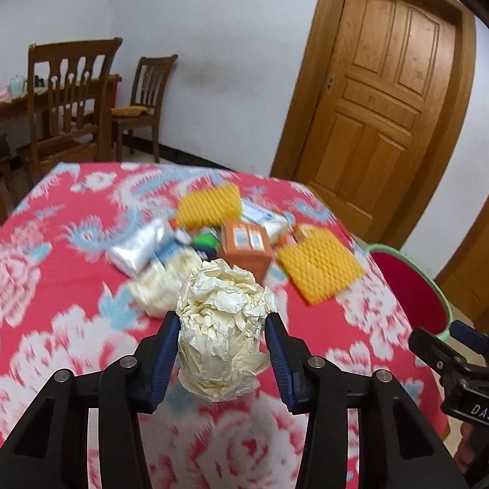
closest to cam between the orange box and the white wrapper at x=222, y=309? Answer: the white wrapper
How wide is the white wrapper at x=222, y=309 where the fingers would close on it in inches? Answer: approx. 1.5 in
